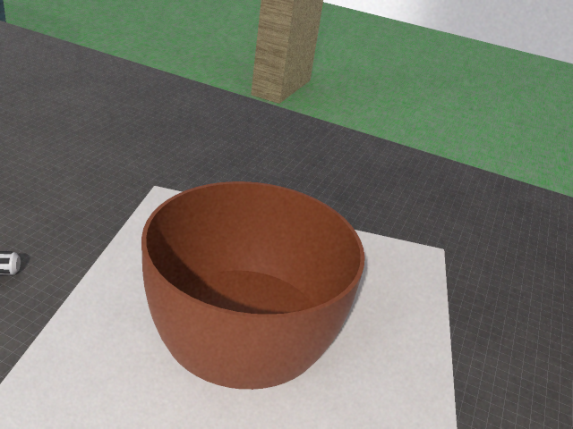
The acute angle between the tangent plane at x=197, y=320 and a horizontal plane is 88°.
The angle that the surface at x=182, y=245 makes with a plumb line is 10°.
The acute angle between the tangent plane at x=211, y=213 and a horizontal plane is 86°.
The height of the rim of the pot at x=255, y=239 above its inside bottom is 9.0 centimeters.
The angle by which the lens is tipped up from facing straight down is 57°.
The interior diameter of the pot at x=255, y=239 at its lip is 16.9 centimeters.
